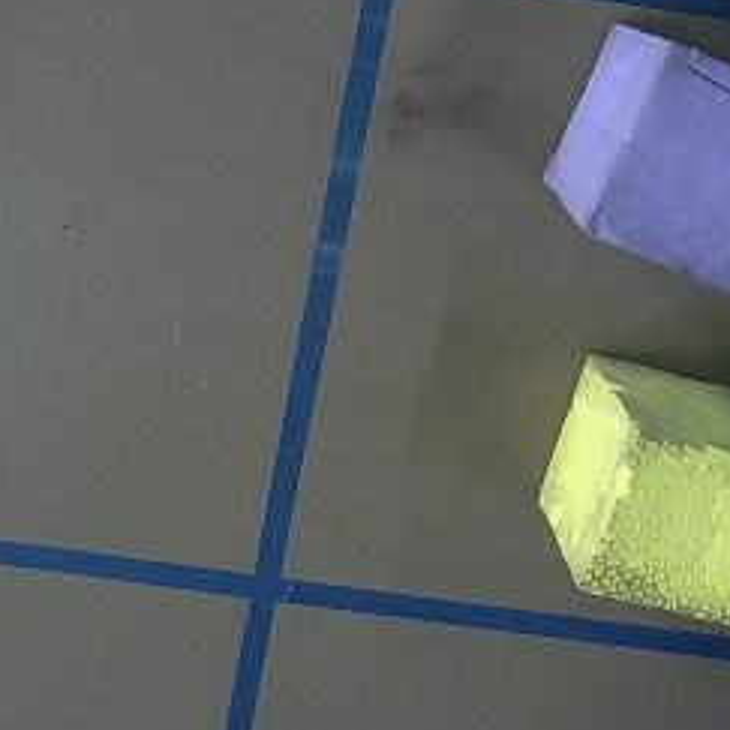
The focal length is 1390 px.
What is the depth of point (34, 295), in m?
0.49
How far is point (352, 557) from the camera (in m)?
0.52
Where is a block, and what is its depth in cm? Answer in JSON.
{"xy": [668, 497], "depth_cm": 44.5}
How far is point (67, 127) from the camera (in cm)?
47.4
